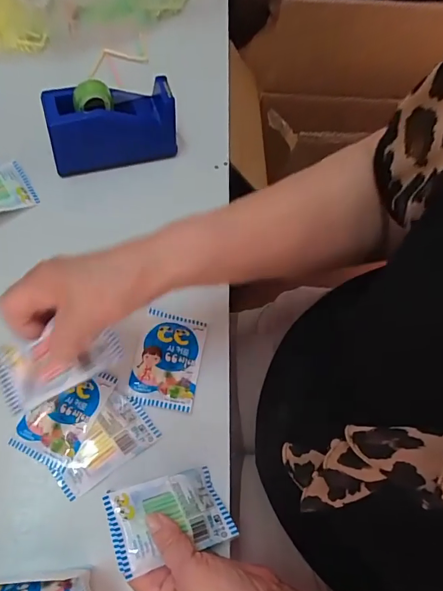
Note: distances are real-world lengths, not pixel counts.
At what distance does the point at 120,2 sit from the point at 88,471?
25.33 inches

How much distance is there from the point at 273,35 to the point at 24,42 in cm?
36.8

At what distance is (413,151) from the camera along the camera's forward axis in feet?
1.070

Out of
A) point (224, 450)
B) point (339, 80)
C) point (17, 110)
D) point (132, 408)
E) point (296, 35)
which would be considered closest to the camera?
point (132, 408)

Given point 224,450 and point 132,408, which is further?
point 224,450

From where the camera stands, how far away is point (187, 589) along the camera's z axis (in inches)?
9.16

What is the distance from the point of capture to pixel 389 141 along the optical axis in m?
0.341

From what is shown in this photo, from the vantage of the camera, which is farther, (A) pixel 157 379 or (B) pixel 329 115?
(B) pixel 329 115

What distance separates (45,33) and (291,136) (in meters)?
0.363

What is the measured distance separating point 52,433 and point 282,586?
0.229m

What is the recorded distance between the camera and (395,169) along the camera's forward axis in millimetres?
338

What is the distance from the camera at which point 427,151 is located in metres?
0.321

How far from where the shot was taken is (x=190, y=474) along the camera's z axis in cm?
32.8

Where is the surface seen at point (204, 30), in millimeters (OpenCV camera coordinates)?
(-40, -352, 675)

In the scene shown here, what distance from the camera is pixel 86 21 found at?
62.6cm

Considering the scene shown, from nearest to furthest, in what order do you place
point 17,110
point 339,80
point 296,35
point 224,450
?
1. point 224,450
2. point 17,110
3. point 296,35
4. point 339,80

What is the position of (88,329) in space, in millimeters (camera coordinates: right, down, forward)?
(-100, 28, 287)

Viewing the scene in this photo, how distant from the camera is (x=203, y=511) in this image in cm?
31.1

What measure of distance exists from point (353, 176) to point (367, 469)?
0.748 feet

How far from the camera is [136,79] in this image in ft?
2.157

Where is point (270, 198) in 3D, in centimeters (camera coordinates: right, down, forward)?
(3.2, -6.8, 36.0)

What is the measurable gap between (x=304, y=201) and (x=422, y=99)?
8.8 cm
